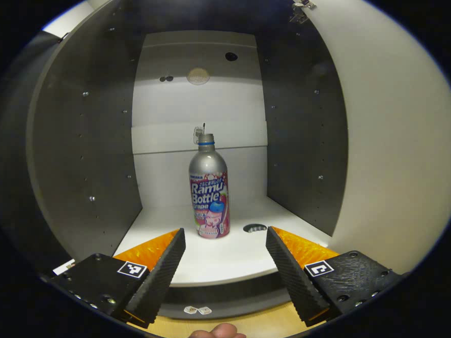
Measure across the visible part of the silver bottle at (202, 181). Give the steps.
Actual size ≈ 5.5 cm
Opposite edges: (189, 182), (227, 180)
Apparent size = √((227 - 189)² + (182 - 180)²) = 38 px
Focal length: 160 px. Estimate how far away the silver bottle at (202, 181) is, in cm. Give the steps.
Depth = focal length × actual size / apparent size = 160 × 5.5 / 38 = 23.2 cm
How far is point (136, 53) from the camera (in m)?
0.280
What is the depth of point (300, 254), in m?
0.089
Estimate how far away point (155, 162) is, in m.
0.349
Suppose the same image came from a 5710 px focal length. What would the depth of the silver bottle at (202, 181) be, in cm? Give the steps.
Depth = focal length × actual size / apparent size = 5710 × 5.5 / 38 = 826.4 cm
